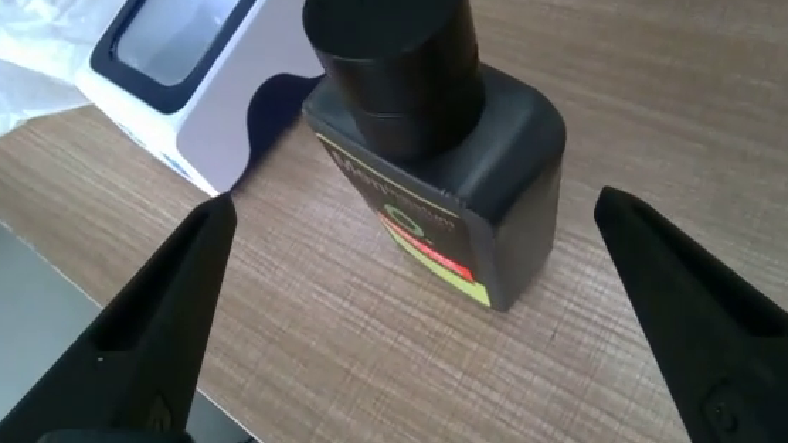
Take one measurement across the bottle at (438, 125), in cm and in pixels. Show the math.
Physical size: about 5.6 cm
Endpoints: (354, 185), (508, 77)
Size in pixels = sqrt((508 - 354)^2 + (185 - 77)^2) = 188 px
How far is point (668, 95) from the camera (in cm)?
20.1
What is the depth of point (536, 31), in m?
0.232
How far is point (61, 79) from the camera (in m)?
0.301
